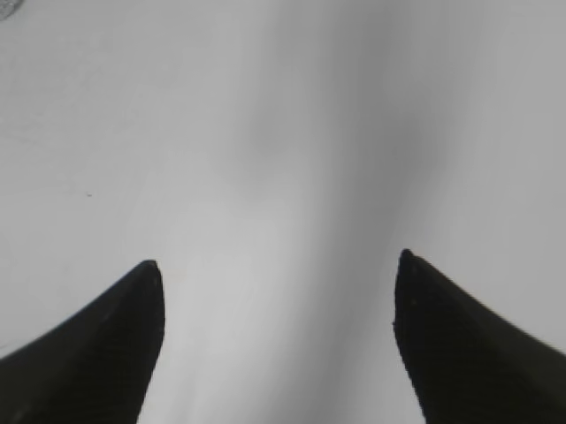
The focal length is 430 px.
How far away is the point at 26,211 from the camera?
29.4cm

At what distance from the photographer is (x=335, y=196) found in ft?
0.981

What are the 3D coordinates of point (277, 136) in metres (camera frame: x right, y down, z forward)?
(-0.005, -0.040, 0.295)

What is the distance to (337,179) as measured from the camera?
0.298 meters

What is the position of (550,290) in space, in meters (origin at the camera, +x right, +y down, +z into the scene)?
(0.187, 0.067, 0.308)

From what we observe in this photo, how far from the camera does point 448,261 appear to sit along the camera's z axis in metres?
0.305

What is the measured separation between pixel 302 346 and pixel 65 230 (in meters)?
0.182

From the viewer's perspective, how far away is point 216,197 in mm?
297

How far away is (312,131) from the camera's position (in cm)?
29.5

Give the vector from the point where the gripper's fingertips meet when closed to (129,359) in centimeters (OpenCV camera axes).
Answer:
(-3.3, 1.0, -2.6)

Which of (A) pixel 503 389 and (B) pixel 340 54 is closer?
(A) pixel 503 389

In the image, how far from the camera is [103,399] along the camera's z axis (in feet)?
0.268

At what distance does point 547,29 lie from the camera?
0.295m

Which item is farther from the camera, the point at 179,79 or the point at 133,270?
the point at 179,79

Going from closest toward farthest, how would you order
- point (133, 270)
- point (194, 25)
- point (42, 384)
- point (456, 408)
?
1. point (42, 384)
2. point (456, 408)
3. point (133, 270)
4. point (194, 25)

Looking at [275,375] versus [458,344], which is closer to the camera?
[458,344]

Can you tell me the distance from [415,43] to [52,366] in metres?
0.286

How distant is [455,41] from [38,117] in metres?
0.282

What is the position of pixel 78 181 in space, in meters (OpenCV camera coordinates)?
(-0.139, -0.010, 0.294)

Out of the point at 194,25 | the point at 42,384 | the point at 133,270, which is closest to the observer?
the point at 42,384

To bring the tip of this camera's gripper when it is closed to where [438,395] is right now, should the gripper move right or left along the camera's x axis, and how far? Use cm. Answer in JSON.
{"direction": "right", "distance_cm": 3.5}

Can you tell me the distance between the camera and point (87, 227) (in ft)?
0.972

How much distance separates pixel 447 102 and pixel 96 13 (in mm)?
240

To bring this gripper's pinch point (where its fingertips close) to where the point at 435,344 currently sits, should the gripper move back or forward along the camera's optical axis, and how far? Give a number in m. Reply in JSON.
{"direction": "back", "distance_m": 0.025}

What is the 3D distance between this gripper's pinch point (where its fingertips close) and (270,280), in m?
0.185

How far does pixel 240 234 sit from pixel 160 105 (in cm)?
10.2

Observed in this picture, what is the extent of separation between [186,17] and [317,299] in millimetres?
211
